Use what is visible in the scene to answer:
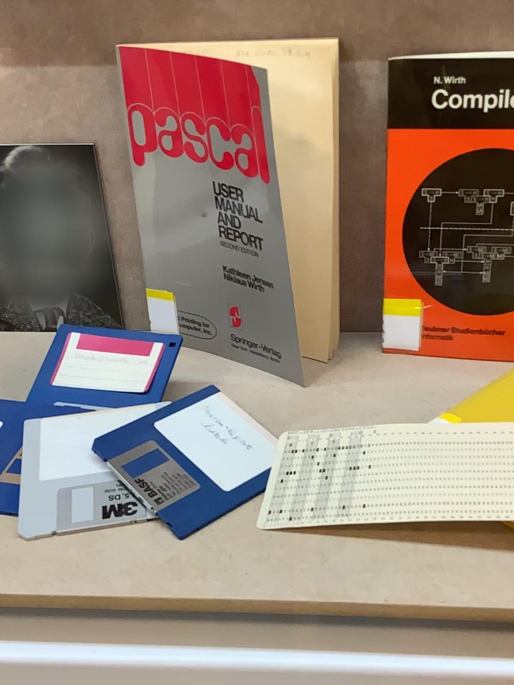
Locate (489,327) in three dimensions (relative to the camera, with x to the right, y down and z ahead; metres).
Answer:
(0.17, -0.01, 0.61)

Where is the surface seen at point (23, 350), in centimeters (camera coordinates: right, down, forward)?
(-18, 1, 66)

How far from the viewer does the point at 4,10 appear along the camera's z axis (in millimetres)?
576

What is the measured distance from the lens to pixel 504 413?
0.49 meters

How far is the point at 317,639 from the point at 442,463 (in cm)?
12

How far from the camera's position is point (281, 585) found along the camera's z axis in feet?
1.35

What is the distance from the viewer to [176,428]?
51 cm

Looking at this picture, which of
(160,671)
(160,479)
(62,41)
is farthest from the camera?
(62,41)

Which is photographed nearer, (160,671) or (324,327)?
(160,671)

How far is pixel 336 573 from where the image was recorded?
0.42 m

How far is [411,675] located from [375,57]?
1.27ft

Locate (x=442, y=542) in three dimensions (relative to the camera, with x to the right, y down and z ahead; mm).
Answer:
(98, 106, 435)

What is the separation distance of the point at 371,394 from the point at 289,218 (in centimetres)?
13

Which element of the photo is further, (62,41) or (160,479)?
(62,41)

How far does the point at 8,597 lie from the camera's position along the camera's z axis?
426 millimetres

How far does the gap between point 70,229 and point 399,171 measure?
9.8 inches

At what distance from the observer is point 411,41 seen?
554mm

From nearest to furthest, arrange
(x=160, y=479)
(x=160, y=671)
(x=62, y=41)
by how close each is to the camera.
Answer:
(x=160, y=671), (x=160, y=479), (x=62, y=41)

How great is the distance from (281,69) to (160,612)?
1.09ft

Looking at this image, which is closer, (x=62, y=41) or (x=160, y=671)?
(x=160, y=671)

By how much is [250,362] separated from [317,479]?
157mm

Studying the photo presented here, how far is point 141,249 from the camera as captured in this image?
25.0 inches

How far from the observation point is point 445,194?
1.91 ft
